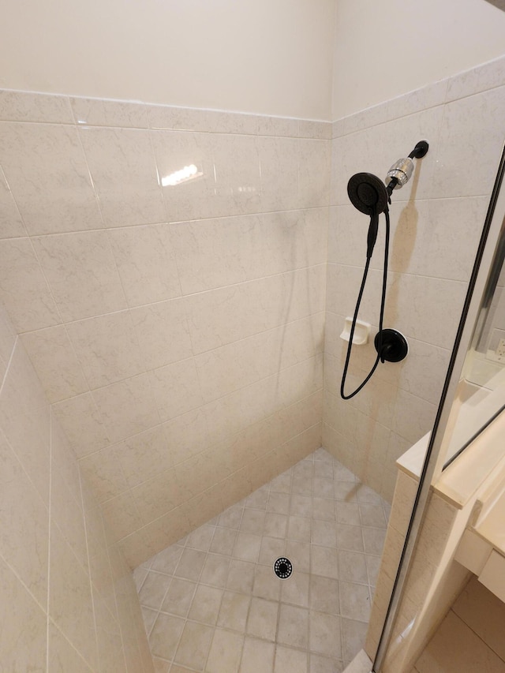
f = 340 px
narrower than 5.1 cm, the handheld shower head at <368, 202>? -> Nope.
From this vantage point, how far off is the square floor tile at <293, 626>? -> 118.5 cm.
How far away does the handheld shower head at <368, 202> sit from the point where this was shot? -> 100.4 cm.
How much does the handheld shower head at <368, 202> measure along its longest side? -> 24.1 cm.
